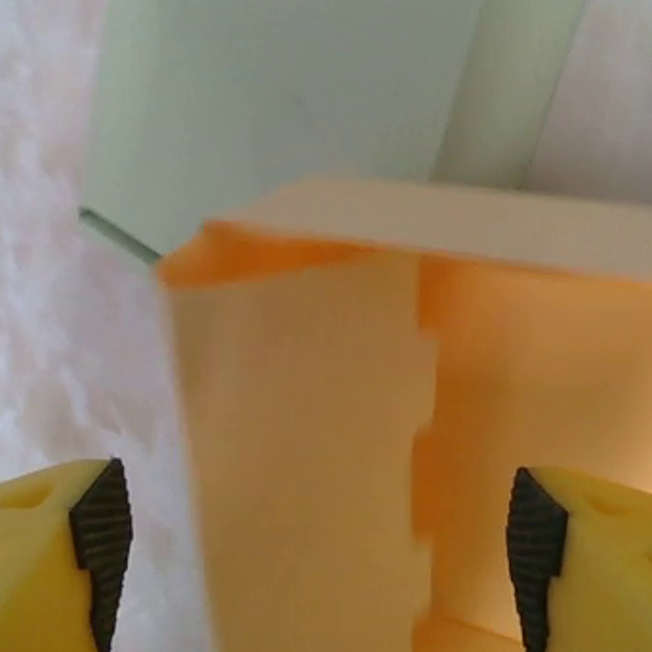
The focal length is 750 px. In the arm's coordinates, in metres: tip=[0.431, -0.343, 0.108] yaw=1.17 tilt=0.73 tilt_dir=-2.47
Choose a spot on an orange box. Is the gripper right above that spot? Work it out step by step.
Orange box: at (631, 393)
Spot straight below the gripper: (562, 351)
Offset right in the picture ~ 0.014 m
Offset up in the picture ~ -0.006 m
Picture right, in the arm's axes = (cos(yaw), sin(yaw)) = (cos(1.17), sin(1.17)) = (0.390, 0.921)
Picture up, in the arm's axes = (-sin(yaw), cos(yaw)) = (-0.921, 0.390)
Move = offset right * picture right + offset up * picture up = 0.014 * (0.390, 0.921) + (-0.006) * (-0.921, 0.390) = (0.011, 0.011) m
New position = tip + move = (0.431, -0.343) + (0.011, 0.011) = (0.442, -0.332) m
Length of the move = sqrt(0.011**2 + 0.011**2) = 0.016 m
Lined up (within 0.02 m)? 0.016 < 0.02, so yes
